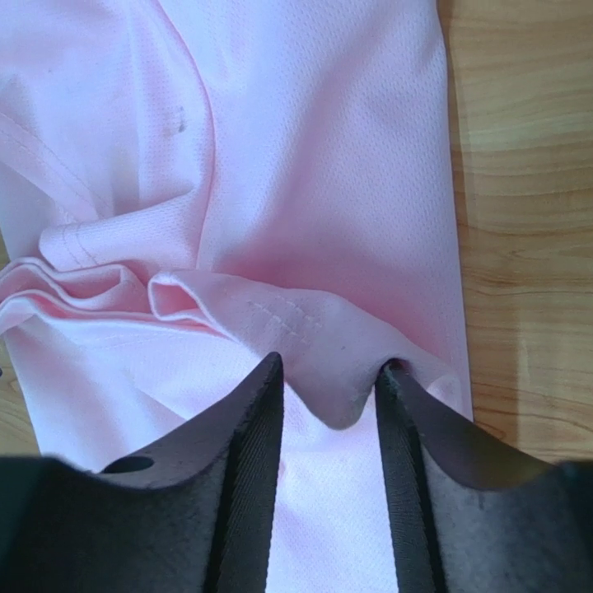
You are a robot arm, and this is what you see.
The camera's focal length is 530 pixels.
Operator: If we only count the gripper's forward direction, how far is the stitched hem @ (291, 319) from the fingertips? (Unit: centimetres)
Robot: approx. 1.3 cm
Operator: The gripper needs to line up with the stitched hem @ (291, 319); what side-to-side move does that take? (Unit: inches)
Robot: left 0.5 in
